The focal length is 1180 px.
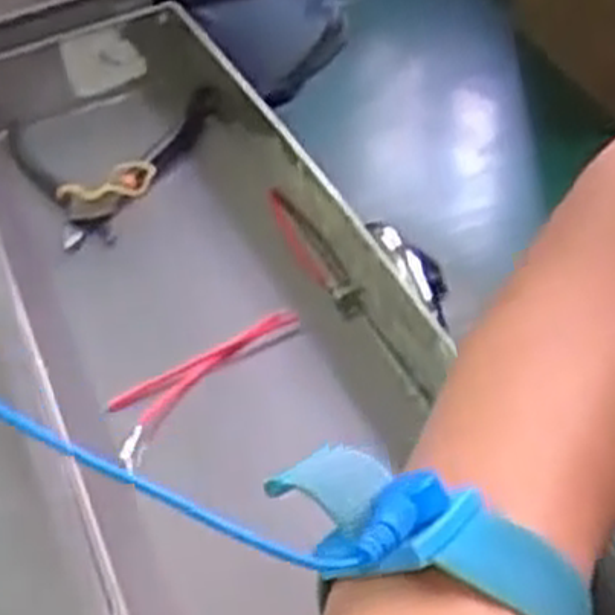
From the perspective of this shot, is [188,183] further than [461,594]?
Yes

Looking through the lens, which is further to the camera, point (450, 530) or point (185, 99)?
point (185, 99)

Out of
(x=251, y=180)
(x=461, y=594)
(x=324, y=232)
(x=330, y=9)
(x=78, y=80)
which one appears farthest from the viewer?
(x=330, y=9)

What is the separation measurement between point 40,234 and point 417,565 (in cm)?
43.3

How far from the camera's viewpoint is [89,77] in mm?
738

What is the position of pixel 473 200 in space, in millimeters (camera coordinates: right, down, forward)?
(265, -171, 1959)

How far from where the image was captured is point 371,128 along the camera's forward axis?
6.867ft

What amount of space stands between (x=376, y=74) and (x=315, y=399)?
1.62m

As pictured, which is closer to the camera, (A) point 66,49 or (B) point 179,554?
(B) point 179,554

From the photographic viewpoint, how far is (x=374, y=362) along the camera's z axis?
0.55 m

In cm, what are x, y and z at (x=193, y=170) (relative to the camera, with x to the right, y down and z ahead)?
(-6.4, -7.7, 66.5)

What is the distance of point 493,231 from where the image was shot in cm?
191.5

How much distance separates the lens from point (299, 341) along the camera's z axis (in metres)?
0.55

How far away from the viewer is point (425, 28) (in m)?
2.24

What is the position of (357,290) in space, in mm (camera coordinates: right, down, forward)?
(23, -8, 552)

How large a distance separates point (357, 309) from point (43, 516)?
20.7 cm

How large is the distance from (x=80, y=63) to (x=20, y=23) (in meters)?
0.07

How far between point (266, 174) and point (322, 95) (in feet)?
4.25

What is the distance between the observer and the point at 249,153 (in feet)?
2.24

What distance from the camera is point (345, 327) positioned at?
55.7 centimetres

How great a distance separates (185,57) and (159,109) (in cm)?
4.5

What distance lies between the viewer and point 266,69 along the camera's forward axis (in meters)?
1.25

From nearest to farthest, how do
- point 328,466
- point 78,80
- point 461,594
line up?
point 461,594, point 328,466, point 78,80
